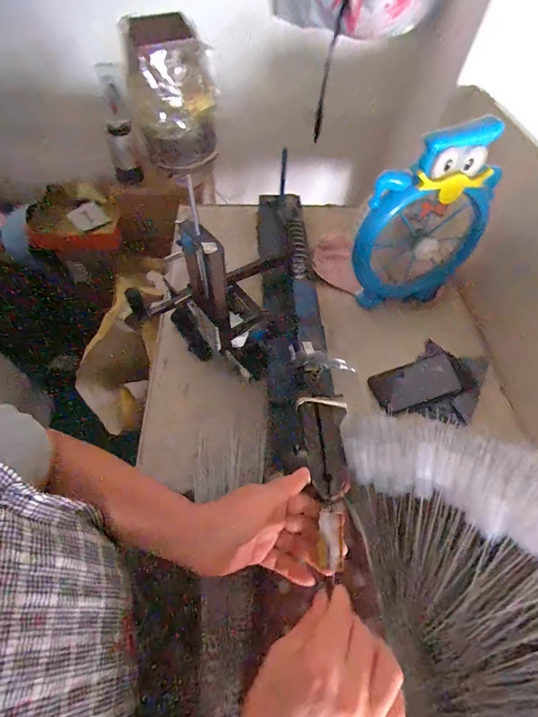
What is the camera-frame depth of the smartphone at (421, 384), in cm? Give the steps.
Edge pixels: (376, 399), (455, 370)
Real size across the line of sight: about 14.5 cm
Size in pixels = sqrt((455 - 376)^2 + (399 - 370)^2) = 84 px
Focal length: about 340 px
Distance = focal length * real size / size in pixels = 340 * 14.5 / 84 = 58.7 cm
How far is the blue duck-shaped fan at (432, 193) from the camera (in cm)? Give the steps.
Edge pixels: (475, 118), (405, 302)
Real size across the line of sight: about 33.6 cm
Size in pixels = sqrt((475 - 405)^2 + (302 - 118)^2) = 197 px
Distance = focal length * real size / size in pixels = 340 * 33.6 / 197 = 58.0 cm
